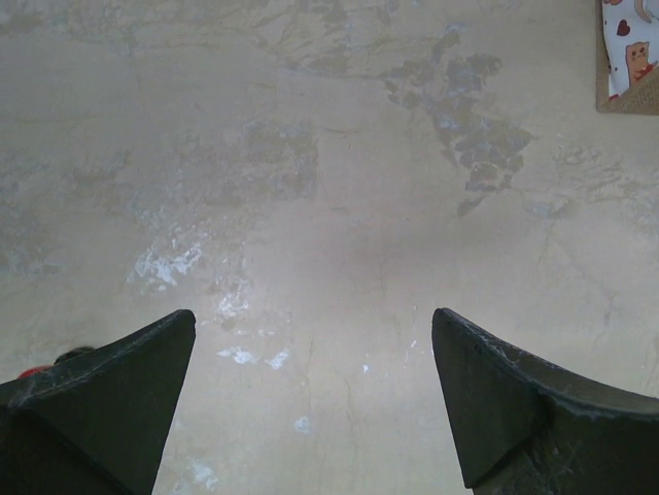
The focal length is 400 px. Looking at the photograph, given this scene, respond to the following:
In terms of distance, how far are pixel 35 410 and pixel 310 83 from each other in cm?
40.0

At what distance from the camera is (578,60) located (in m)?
0.423

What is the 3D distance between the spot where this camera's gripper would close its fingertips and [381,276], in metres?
0.267

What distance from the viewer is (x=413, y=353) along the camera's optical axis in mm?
409

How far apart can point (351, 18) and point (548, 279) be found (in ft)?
1.123

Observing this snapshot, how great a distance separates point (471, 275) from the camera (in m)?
0.413

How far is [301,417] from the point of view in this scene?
403mm

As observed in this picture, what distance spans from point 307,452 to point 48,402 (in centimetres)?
37.5

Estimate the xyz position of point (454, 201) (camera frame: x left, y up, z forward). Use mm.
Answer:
(-124, 51, 415)

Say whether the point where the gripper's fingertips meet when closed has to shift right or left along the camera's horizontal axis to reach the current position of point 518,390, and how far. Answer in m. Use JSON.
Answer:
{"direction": "right", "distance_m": 0.046}

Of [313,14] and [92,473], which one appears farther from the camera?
[313,14]

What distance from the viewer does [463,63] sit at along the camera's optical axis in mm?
419

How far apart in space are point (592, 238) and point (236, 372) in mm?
395

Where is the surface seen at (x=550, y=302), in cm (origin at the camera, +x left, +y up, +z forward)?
(-22.5, -5.4, 41.5)

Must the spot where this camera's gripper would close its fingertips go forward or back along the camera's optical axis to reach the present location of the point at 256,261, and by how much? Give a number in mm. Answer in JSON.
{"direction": "forward", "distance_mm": 257}

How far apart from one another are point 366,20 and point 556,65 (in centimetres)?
20.9

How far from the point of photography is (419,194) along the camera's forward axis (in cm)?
41.3

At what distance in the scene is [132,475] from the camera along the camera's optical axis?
10.1 centimetres

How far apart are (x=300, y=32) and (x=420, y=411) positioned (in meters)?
0.410

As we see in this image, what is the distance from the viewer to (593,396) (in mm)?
70

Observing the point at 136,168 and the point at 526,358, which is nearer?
the point at 526,358

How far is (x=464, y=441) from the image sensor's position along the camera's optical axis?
11.4cm

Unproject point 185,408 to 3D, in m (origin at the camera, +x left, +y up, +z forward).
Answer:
(0.149, -0.158, 0.399)

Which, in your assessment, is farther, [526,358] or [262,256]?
[262,256]

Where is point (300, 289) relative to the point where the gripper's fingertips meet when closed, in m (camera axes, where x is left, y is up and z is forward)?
(0.027, -0.014, 0.258)
